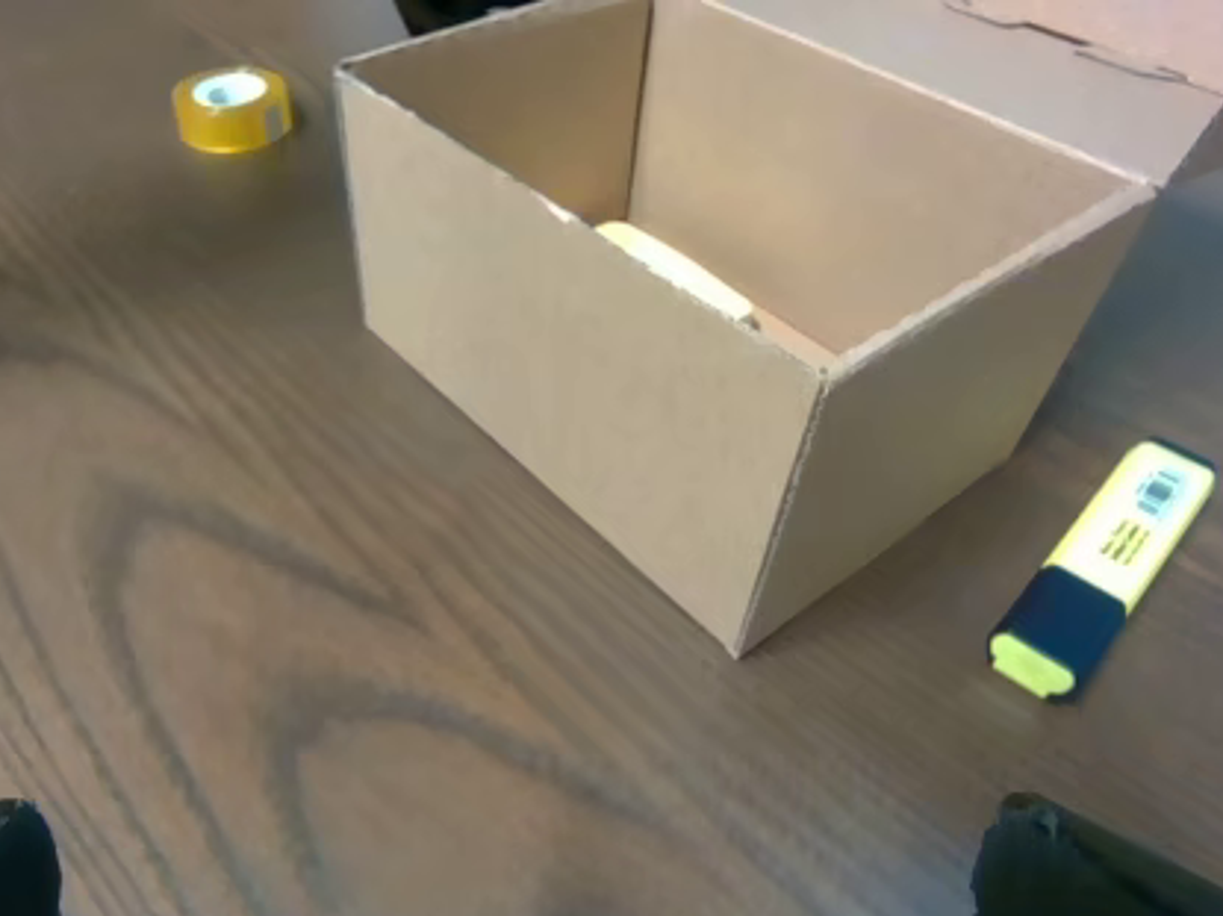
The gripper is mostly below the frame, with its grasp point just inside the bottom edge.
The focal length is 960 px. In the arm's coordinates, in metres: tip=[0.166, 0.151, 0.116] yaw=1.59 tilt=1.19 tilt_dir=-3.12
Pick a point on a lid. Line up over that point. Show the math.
Lid: at (1171, 86)
Spot straight below the gripper: below the image
Offset right in the image ~ 0.217 m
Offset up in the image ~ 0.280 m
Image right, in the arm's axes = (cos(yaw), sin(yaw)) = (cos(1.59), sin(1.59)) = (-0.019, 1.000)
Image up, in the arm's axes = (-sin(yaw), cos(yaw)) = (-1.000, -0.019)
Move = offset right * image right + offset up * image up = 0.217 * (-0.019, 1.000) + 0.280 * (-1.000, -0.019) = (-0.284, 0.212) m
Target = tip + move = (0.166, 0.151) + (-0.284, 0.212) = (-0.118, 0.363) m
Length of the move = sqrt((-0.284)**2 + 0.212**2) = 0.354 m
Lined up before the move (within 0.02 m)? 0.354 >= 0.02, so no
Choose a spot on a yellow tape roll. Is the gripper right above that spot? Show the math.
Yellow tape roll: at (228, 101)
Spot straight below the gripper: below the image
Offset right in the image ~ -0.134 m
Offset up in the image ~ 0.417 m
Image right, in the arm's axes = (cos(yaw), sin(yaw)) = (cos(1.59), sin(1.59)) = (-0.019, 1.000)
Image up, in the arm's axes = (-sin(yaw), cos(yaw)) = (-1.000, -0.019)
Move = offset right * image right + offset up * image up = -0.134 * (-0.019, 1.000) + 0.417 * (-1.000, -0.019) = (-0.414, -0.142) m
Target = tip + move = (0.166, 0.151) + (-0.414, -0.142) = (-0.248, 0.009) m
Length of the move = sqrt((-0.414)**2 + (-0.142)**2) = 0.438 m
Lined up (within 0.02 m)? 0.438 >= 0.02, so no
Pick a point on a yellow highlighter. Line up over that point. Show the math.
Yellow highlighter: at (1053, 637)
Spot straight below the gripper: below the image
Offset right in the image ~ 0.145 m
Offset up in the image ~ 0.114 m
Image right, in the arm's axes = (cos(yaw), sin(yaw)) = (cos(1.59), sin(1.59)) = (-0.019, 1.000)
Image up, in the arm's axes = (-sin(yaw), cos(yaw)) = (-1.000, -0.019)
Move = offset right * image right + offset up * image up = 0.145 * (-0.019, 1.000) + 0.114 * (-1.000, -0.019) = (-0.117, 0.143) m
Target = tip + move = (0.166, 0.151) + (-0.117, 0.143) = (0.049, 0.294) m
Length of the move = sqrt((-0.117)**2 + 0.143**2) = 0.185 m
Lined up before the move (within 0.02 m)? 0.185 >= 0.02, so no
